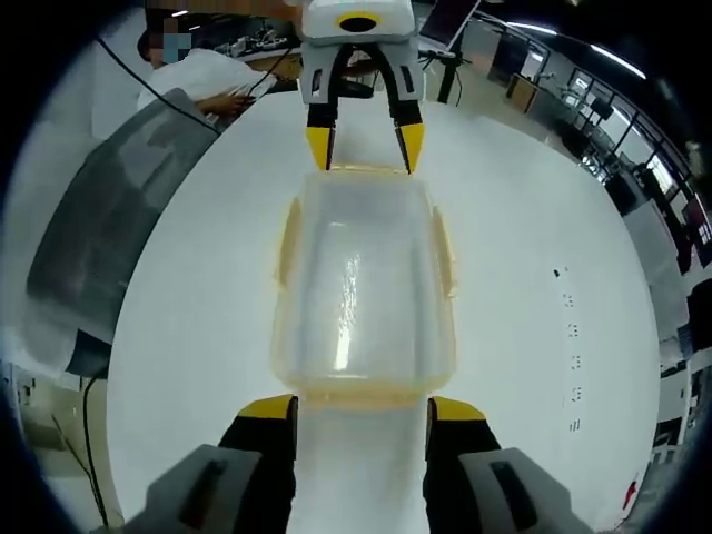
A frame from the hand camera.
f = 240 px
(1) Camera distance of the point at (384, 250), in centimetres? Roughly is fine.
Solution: 24 cm.
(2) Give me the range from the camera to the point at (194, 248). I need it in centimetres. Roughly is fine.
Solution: The point at (194, 248) sits about 23 cm away.
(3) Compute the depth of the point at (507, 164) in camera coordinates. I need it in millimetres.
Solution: Depth: 343 mm.
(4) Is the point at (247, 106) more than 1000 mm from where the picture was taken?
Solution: No.
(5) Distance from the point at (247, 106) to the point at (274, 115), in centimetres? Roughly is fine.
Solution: ~40 cm
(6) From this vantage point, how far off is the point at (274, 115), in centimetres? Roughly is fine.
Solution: Somewhere near 37 cm.
